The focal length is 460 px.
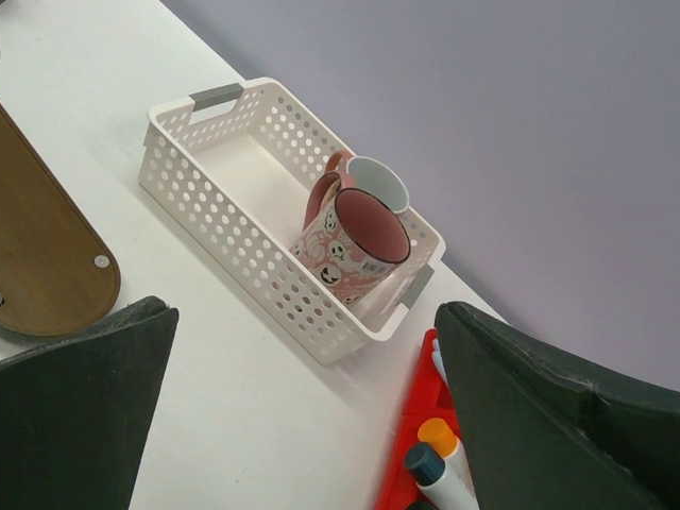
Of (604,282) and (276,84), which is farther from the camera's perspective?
(604,282)

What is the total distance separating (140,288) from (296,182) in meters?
0.265

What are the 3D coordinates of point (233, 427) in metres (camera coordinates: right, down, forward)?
(-0.085, 0.138, 0.361)

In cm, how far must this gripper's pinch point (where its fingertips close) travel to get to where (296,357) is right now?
29.9

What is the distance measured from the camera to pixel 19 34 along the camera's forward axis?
1.566 feet

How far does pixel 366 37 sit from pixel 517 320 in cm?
45.1

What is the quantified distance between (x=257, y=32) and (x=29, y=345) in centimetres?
53.9

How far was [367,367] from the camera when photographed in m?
0.478

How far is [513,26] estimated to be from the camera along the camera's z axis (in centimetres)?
52.2

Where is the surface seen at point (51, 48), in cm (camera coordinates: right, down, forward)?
(-32.6, -23.4, 49.3)

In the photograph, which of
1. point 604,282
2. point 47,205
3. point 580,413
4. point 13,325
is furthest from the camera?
point 604,282

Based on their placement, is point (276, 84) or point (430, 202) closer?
point (276, 84)

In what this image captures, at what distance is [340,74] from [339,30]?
0.057m

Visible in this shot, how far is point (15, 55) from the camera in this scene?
0.456 metres

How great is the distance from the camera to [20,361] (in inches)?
3.35

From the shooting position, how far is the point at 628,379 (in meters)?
0.088

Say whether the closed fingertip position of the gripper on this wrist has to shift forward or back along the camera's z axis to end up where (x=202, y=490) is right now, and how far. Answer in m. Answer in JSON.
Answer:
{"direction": "forward", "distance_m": 0.173}

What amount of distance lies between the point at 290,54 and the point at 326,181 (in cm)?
29.2

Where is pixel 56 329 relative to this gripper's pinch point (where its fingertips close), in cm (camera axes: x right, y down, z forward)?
(-18.4, 3.4, 15.5)

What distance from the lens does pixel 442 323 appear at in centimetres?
15.0

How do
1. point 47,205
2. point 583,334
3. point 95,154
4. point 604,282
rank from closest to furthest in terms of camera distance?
1. point 47,205
2. point 95,154
3. point 604,282
4. point 583,334

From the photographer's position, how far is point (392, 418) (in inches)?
17.98

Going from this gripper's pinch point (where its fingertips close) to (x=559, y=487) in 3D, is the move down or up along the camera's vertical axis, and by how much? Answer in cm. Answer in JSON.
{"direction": "down", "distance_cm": 2.3}

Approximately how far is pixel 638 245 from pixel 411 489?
16.27 inches

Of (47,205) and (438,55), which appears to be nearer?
(47,205)

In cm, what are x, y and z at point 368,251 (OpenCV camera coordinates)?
(2.3, -0.3, 38.7)

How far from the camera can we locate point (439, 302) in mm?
612
